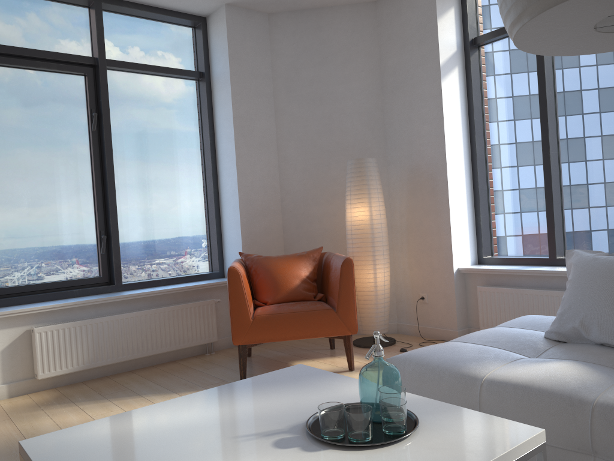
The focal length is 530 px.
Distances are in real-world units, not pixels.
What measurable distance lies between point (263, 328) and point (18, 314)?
1.67m

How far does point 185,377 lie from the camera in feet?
12.6

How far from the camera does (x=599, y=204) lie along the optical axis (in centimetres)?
384

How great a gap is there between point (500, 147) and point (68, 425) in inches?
147

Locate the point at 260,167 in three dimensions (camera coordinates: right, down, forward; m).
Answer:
(-0.42, -0.57, 4.80)

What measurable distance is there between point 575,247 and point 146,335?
3.34 meters

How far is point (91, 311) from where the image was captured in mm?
3990

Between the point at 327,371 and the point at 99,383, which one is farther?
the point at 99,383

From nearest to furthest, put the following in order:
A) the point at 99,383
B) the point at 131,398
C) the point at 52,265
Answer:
the point at 131,398 → the point at 99,383 → the point at 52,265

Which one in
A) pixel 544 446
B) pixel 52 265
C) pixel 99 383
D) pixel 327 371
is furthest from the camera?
pixel 52 265

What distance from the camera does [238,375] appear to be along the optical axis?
3796 millimetres

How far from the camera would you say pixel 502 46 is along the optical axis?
436 centimetres

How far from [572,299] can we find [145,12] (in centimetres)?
401

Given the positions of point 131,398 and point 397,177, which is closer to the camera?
point 131,398

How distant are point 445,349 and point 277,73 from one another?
3.31 m

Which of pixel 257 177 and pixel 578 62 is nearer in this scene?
pixel 578 62

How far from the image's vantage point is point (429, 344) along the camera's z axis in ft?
14.2

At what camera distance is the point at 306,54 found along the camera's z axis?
16.0ft

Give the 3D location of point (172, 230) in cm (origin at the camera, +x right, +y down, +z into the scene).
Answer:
(-120, 0, 475)

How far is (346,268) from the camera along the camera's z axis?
12.0 ft

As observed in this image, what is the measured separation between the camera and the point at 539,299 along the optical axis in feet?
12.5

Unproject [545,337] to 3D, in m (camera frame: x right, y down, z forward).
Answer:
(1.13, 0.51, 2.51)

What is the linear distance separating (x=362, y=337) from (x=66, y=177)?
2.78 m
